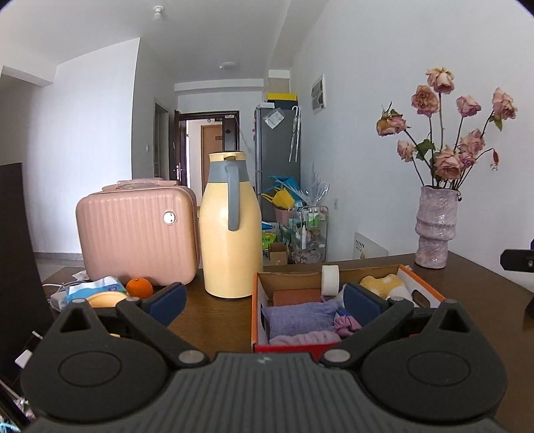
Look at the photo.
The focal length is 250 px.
**Question:** how wide the yellow thermos jug is? Round it. Spell it out.
**Answer:** Thirteen centimetres

**Question:** How big is the yellow thermos jug along its longest side? Round it. Spell it out.
**Answer:** Thirty centimetres

**Question:** how far the pink case at (126, 239) from the yellow thermos jug at (230, 214)
Round it. Spell it out.
**Answer:** Twenty-six centimetres

